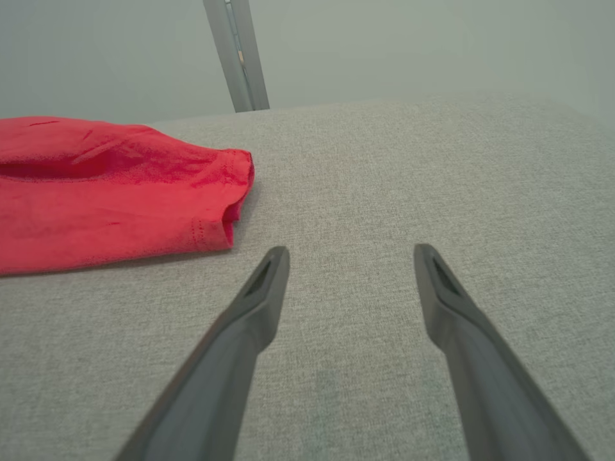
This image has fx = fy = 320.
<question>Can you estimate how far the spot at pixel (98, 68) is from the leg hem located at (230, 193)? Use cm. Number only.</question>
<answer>59.6</answer>
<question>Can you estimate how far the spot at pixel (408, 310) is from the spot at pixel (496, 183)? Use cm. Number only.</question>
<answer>13.8</answer>
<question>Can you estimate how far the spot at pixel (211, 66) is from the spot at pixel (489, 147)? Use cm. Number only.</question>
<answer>55.7</answer>
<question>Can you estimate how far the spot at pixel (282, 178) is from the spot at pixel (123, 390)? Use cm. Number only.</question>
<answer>17.0</answer>
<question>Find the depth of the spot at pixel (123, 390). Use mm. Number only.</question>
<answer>156</answer>
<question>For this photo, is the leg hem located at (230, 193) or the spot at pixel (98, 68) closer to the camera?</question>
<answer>leg hem located at (230, 193)</answer>
